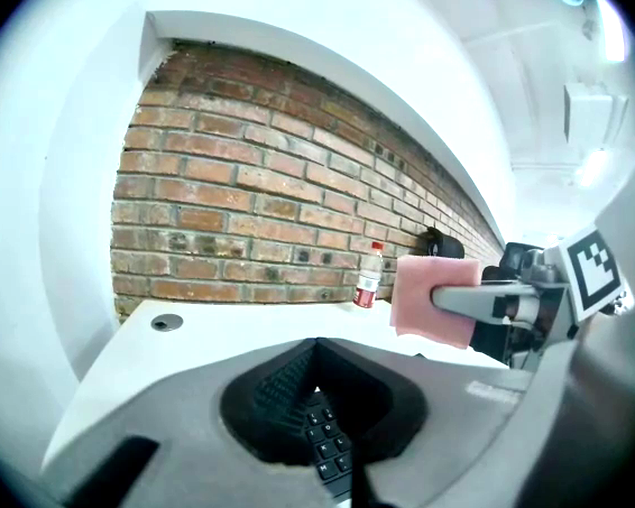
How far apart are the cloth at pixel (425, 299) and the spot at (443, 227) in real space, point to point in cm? 91.9 cm
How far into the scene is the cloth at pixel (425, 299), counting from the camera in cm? 17.3 cm
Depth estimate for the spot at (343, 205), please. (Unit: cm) 51.3 cm
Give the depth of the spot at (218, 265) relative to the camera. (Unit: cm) 37.8 cm
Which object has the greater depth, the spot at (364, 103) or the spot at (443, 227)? The spot at (443, 227)
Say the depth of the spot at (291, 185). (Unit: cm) 42.8 cm
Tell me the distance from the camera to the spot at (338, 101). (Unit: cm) 43.5 cm
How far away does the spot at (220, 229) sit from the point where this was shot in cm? 36.7 cm
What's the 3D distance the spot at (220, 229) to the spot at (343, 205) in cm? 35.6 cm
